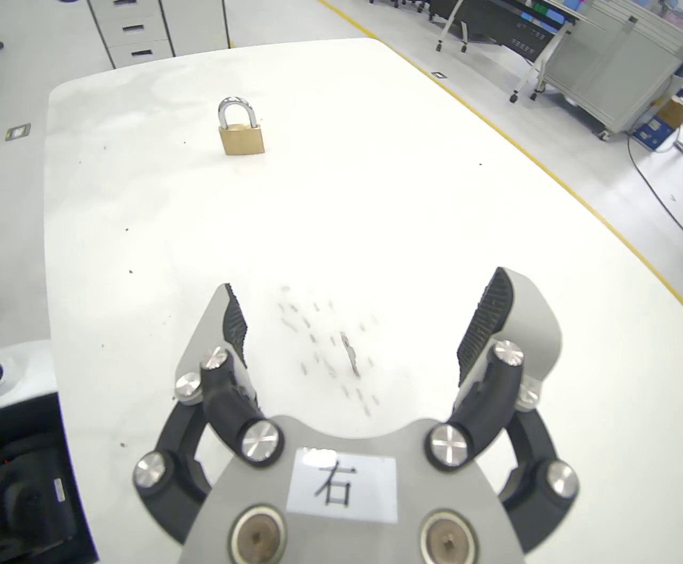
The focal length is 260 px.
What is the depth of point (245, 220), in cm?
25.3
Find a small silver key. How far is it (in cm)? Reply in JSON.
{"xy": [351, 355], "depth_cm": 20.0}
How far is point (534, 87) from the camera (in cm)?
245.6
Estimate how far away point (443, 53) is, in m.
2.59
